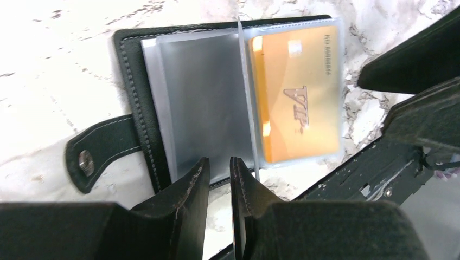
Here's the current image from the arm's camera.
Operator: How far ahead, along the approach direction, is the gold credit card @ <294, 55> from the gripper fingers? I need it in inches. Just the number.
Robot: 2.1
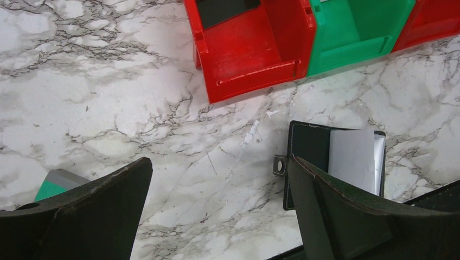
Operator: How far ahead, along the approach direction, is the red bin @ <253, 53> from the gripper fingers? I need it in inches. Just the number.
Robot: 7.4
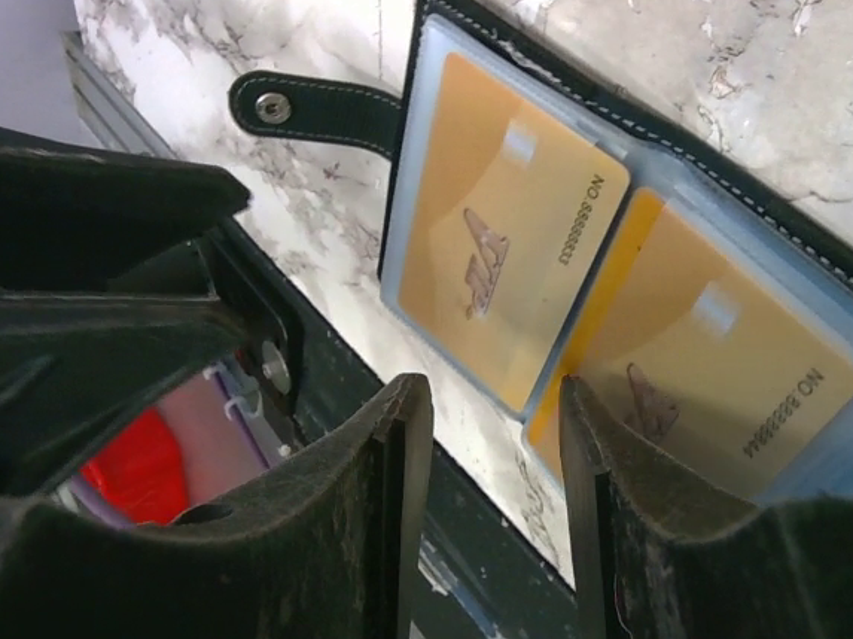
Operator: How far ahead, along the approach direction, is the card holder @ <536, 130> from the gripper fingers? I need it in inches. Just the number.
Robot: 1.5
